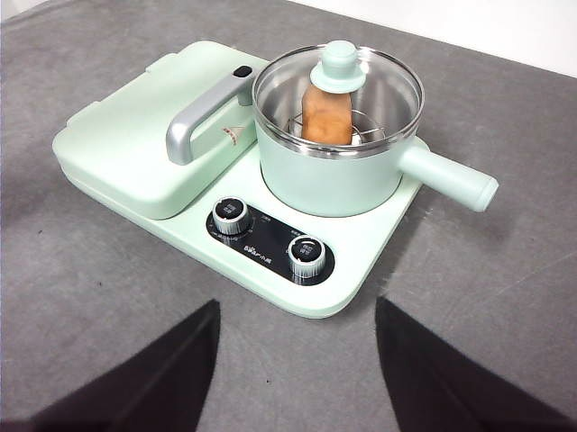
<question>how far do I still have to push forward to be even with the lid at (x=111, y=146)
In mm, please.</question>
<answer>About 310 mm.</answer>
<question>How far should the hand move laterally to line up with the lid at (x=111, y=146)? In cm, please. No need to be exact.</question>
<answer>That's 19 cm left.</answer>
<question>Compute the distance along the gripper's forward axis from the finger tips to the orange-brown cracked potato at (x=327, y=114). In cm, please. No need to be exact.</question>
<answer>About 27 cm along the axis.</answer>
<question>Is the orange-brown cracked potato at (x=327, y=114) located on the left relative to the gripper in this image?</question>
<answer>no</answer>
